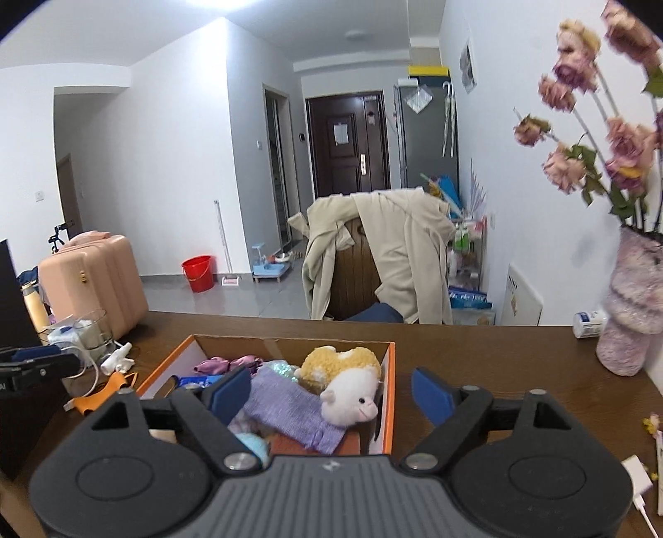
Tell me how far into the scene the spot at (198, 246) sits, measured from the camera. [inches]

115.3 inches from the camera.

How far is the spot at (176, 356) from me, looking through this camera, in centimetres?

42.9 centimetres from the camera.

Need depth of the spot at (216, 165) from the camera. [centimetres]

That's 251.8 centimetres.

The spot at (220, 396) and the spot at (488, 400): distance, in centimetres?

I'd say 9.0 centimetres.

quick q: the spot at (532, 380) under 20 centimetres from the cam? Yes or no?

no

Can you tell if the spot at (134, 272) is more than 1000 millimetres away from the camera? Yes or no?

no

